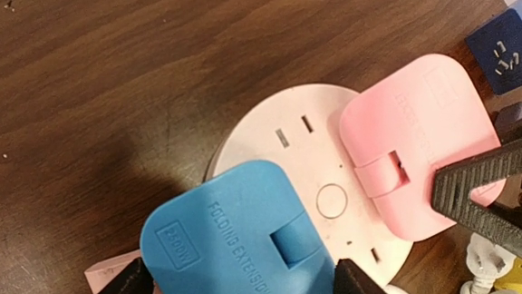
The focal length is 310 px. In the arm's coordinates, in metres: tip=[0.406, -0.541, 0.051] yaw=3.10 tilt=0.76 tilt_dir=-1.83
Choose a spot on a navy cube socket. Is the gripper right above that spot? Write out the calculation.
Navy cube socket: pixel (495, 44)
Spot straight below the gripper: (243, 275)
Offset right in the picture ≈ 0.213 m
Offset up in the picture ≈ 0.137 m
Picture right, in the arm's axes = (cos(yaw), sin(yaw)) = (cos(3.10), sin(3.10)) = (-0.999, 0.042)
Picture up, in the arm's axes = (-sin(yaw), cos(yaw)) = (-0.042, -0.999)
Move = offset right × picture right + offset up × picture up = 0.213 × (-0.999, 0.042) + 0.137 × (-0.042, -0.999) = (-0.219, -0.128) m
Target = tip + move = (0.406, -0.541) + (-0.219, -0.128) = (0.187, -0.669) m
Distance to move = √((-0.219)² + (-0.128)²) = 0.254 m
Lined up (within 0.02 m)? 0.254 ≥ 0.02, so no
